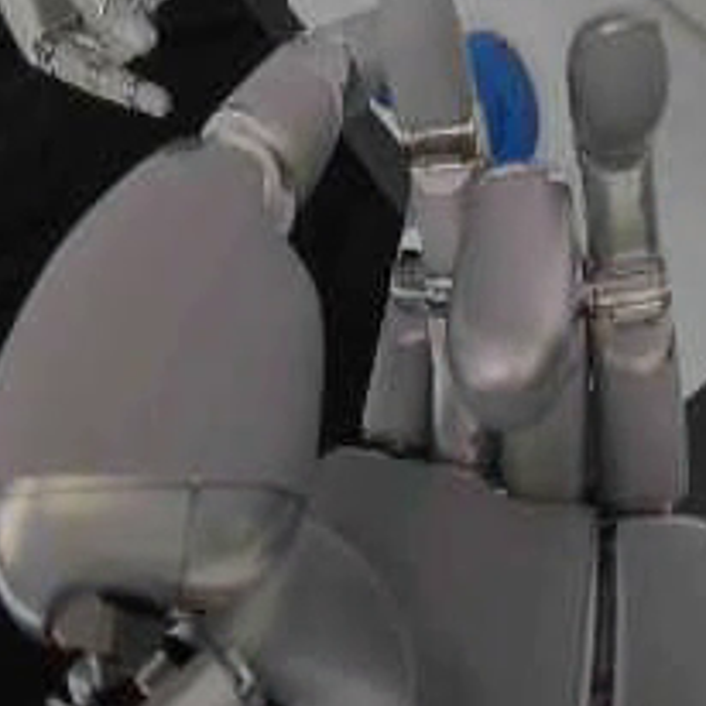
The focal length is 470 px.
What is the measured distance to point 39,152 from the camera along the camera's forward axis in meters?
0.850

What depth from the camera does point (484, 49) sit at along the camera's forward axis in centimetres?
18.1

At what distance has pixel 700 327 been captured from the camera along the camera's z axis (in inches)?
6.46

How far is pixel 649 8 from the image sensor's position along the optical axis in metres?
0.119

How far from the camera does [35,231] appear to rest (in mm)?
772

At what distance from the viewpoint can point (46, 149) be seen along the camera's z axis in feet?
2.795

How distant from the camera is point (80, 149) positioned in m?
0.853

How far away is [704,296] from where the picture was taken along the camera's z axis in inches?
6.16

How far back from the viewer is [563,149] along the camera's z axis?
185mm

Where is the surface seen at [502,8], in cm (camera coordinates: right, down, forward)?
(6.8, -11.9, 17.5)

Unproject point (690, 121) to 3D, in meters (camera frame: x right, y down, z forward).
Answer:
(0.119, -0.056, 0.128)
